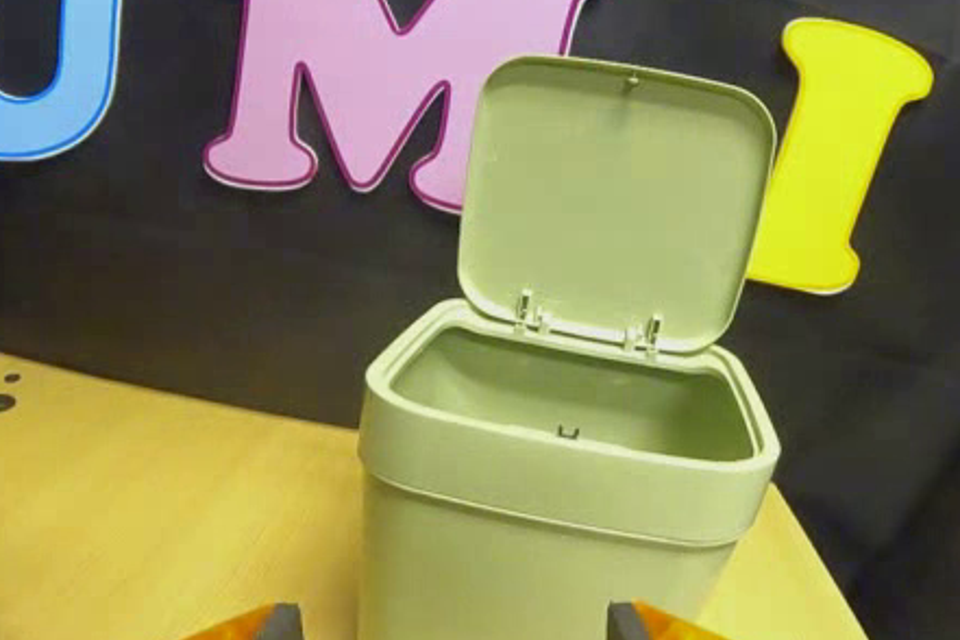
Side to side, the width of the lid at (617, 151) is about nineteen centimetres.
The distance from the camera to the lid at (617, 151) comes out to forty-two centimetres.
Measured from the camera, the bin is forty-seven centimetres away.
